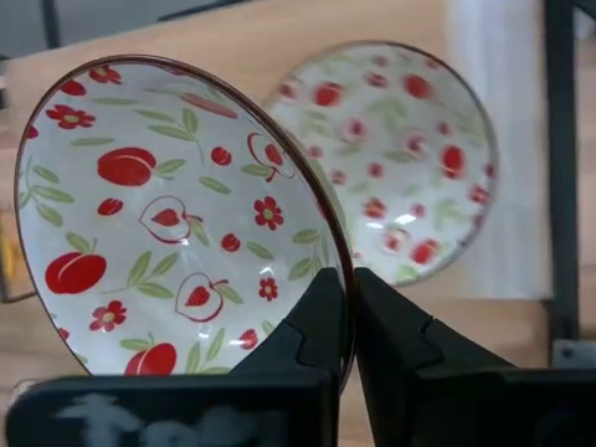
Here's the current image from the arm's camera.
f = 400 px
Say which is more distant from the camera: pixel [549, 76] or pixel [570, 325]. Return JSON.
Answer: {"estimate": "pixel [570, 325]"}
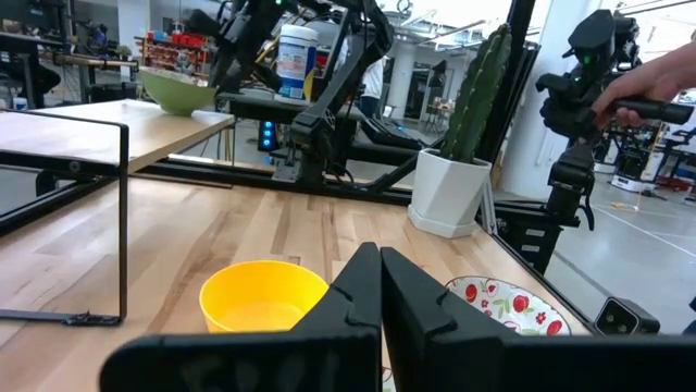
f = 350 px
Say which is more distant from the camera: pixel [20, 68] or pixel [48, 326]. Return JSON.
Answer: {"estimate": "pixel [20, 68]"}
